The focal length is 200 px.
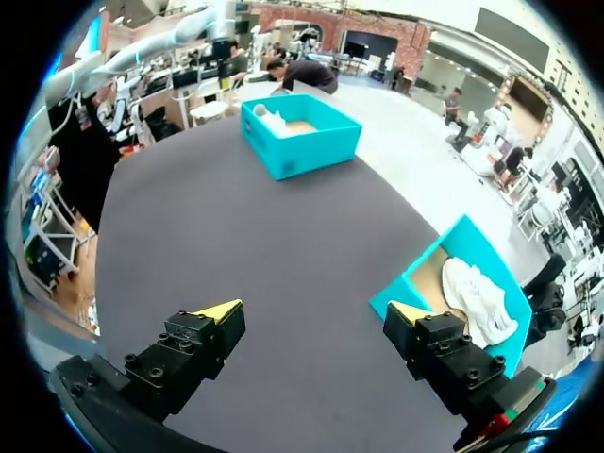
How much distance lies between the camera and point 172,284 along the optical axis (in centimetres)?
34.0

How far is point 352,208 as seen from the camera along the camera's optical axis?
1.757ft

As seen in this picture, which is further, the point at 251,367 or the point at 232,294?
the point at 232,294

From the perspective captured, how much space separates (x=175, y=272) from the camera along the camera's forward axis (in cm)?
35.7

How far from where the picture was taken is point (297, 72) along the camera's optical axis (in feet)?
4.860

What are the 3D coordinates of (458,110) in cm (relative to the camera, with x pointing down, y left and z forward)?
(-273.4, -321.4, 299.0)

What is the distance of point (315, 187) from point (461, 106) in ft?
15.904

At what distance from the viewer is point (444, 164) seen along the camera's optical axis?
2.512 meters

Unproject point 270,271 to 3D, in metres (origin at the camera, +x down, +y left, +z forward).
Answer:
(0.082, 0.094, 0.399)

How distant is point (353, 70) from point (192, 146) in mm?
6221

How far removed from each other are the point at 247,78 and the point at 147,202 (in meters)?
4.992

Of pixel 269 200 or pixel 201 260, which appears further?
pixel 269 200

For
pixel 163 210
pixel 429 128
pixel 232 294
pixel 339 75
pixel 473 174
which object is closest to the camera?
pixel 232 294

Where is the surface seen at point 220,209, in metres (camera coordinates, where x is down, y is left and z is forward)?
(-0.060, 0.249, 0.474)

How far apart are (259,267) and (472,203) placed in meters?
2.820

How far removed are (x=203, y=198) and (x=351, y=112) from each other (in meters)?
1.179

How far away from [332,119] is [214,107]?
75.18 inches

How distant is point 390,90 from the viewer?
4.960m

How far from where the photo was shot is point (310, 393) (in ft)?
0.879

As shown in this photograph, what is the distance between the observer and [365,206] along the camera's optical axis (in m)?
0.549

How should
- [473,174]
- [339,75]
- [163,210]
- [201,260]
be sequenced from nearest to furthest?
[201,260]
[163,210]
[473,174]
[339,75]

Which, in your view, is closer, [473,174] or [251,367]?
[251,367]

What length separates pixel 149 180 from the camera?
0.504 metres
